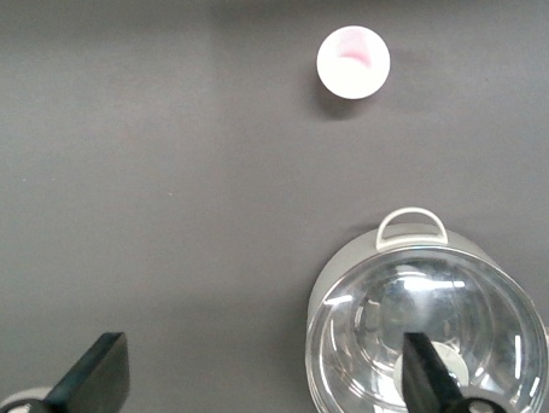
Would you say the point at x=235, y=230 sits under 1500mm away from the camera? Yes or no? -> yes
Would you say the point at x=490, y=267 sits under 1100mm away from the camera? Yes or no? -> yes
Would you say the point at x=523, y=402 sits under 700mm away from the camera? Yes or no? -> yes
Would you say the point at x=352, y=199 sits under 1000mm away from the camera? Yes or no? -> yes
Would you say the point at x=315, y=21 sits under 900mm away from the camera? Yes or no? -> yes
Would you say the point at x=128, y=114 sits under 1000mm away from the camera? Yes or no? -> yes
